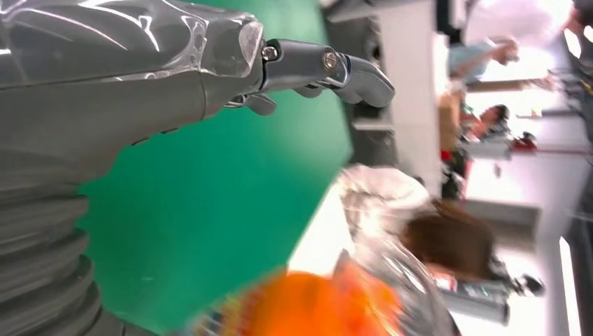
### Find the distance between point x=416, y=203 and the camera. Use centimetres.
About 109.0 cm

